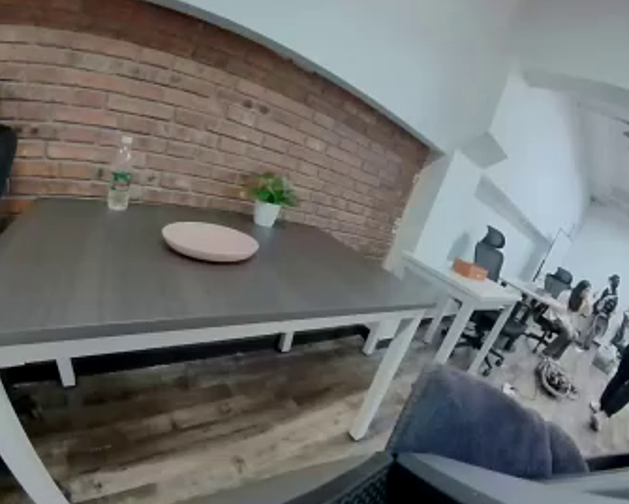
What's the distance from my viewpoint to the plate seen at (209,243)?
0.82m.
Is the camera closer to the point at (620,243) than to the small plant seen at (271,198)?
No.
How far does the point at (611,249) lie from the point of view of this shot?
3.76m.
